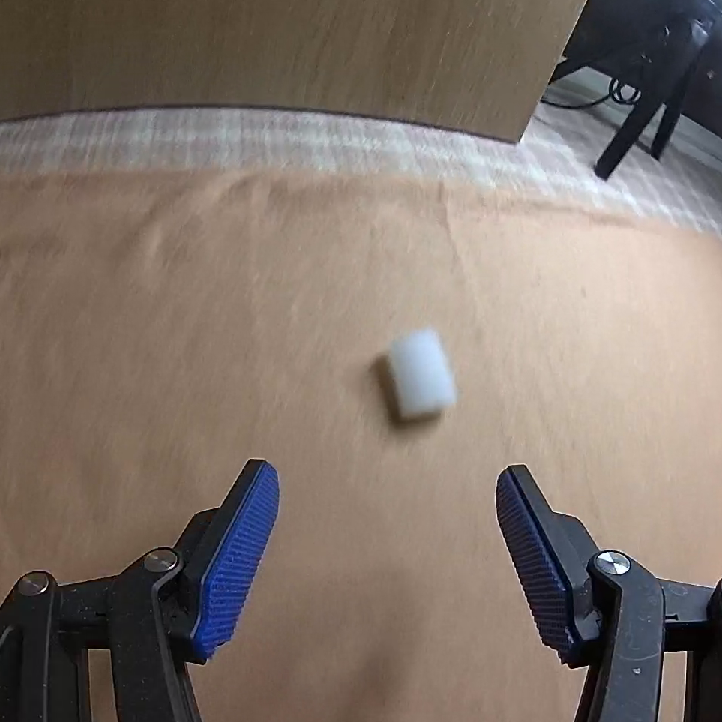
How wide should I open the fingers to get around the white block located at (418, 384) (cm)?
Approx. 2.2 cm

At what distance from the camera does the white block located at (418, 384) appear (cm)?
Approx. 16.4 cm

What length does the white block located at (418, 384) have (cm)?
Approx. 3.1 cm

